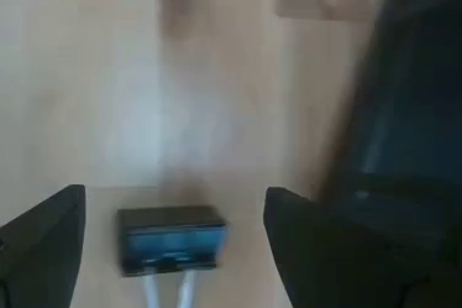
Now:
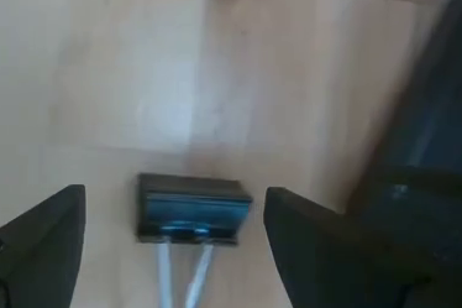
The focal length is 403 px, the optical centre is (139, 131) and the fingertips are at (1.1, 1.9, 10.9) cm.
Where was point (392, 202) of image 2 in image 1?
[355, 208]
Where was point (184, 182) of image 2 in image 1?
[160, 214]
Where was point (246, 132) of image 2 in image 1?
[212, 159]
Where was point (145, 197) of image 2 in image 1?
[126, 232]
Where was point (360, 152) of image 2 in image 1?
[320, 165]
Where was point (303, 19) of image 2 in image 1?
[251, 46]
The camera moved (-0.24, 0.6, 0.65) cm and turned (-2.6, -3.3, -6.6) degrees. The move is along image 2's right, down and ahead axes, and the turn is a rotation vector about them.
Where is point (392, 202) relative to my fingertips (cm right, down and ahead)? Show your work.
In image 1: (355, 208)
Lens distortion: small
Without the rotation = (355, 208) rotated by (2.6, 3.3, 6.6) degrees = (374, 218)
Shift in x = 374 − 392 = -18 px
Pixels from centre = 374 − 139 = 235 px
Depth = (focal length × move right − pixels from centre × move ahead) / shift = (403 × (-0.24) − 235 × 0.65) / (-18) = (-96.72 − 152.75) / (-18) = -249.47 / (-18) = 13.9 cm
Right of the camera = (x − centre x) × depth / focal length = (392 − 139) × 13.9 / 403 = 8.7 cm
Down from the camera = (y − centre y) × depth / focal length = (202 − 131) × 13.9 / 403 = 2.4 cm
Offset = (right, down, depth) − fingertips = (8.7, 2.4, 13.9) − (1.1, 1.9, 10.9) = (7.6, 0.5, 3.0) cm
Between the fingers? no
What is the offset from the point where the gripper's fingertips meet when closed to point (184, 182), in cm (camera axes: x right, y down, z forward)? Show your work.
In image 1: (160, 214)
Lens distortion: small
Without the rotation = (160, 214) rotated by (2.6, 3.3, 6.6) degrees = (174, 199)
Shift in y = 199 − 182 = 17 px
Pixels from centre = 199 − 131 = 68 px
Depth = (focal length × move down − pixels from centre × move ahead) / shift = (403 × 0.6 − 68 × 0.65) / 17 = (241.8 − 44.2) / 17 = 197.6 / 17 = 11.6 cm
Right of the camera = (x − centre x) × depth / focal length = (184 − 139) × 11.6 / 403 = 1.3 cm
Down from the camera = (y − centre y) × depth / focal length = (182 − 131) × 11.6 / 403 = 1.5 cm
Offset = (right, down, depth) − fingertips = (1.3, 1.5, 11.6) − (1.1, 1.9, 10.9) = (0.2, -0.4, 0.7) cm
Between the fingers? maybe
